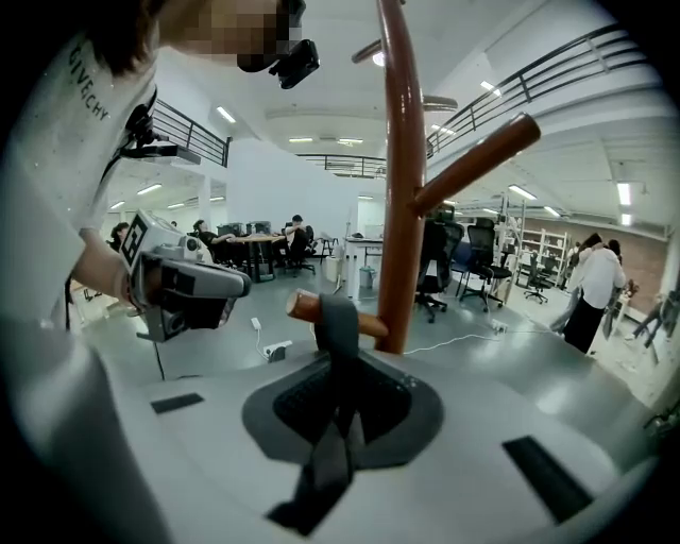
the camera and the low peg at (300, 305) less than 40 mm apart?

No.

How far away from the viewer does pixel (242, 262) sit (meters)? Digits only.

2.971

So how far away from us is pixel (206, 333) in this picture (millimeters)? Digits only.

1227

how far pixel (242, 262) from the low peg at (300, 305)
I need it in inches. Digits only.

138.4

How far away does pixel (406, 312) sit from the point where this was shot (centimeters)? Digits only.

13.8

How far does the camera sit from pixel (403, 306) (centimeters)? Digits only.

13.6

